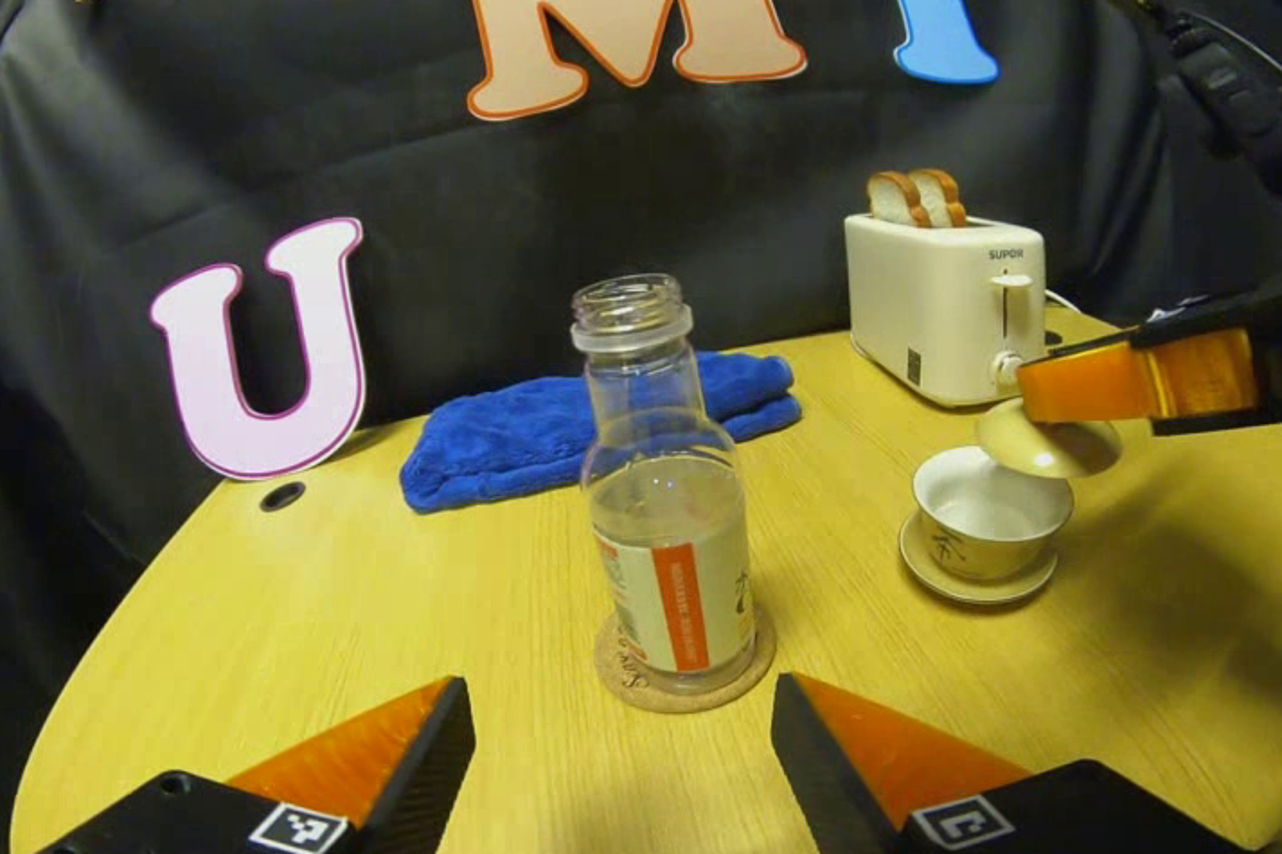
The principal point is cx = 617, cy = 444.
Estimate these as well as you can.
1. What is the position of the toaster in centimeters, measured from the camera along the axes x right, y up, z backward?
[24.8, 13.8, -37.5]
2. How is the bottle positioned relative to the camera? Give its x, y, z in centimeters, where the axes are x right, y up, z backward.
[1.4, -1.8, -18.7]
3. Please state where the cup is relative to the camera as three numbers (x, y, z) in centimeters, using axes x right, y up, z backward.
[19.6, -4.1, -25.7]
